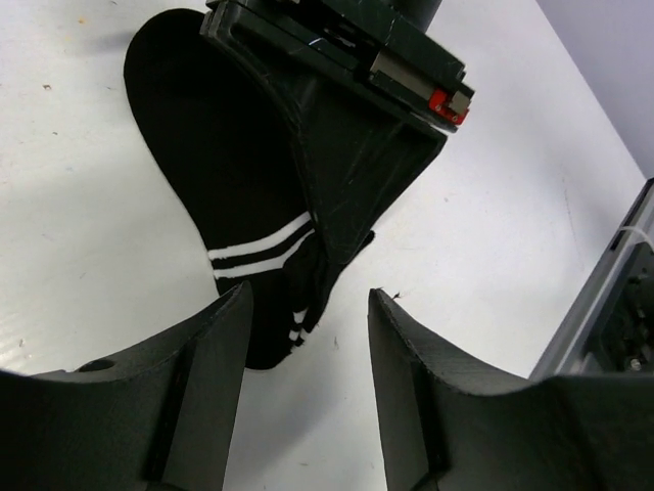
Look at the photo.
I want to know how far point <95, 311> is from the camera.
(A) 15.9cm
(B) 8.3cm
(A)

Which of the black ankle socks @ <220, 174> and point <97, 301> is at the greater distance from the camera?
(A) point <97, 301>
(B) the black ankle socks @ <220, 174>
(B)

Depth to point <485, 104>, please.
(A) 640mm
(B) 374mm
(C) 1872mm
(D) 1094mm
(B)

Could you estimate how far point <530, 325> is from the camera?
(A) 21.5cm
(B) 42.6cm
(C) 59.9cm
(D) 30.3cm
(D)

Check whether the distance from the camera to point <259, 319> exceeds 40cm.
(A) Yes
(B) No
(B)

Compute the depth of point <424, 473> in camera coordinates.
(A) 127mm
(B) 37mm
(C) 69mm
(C)

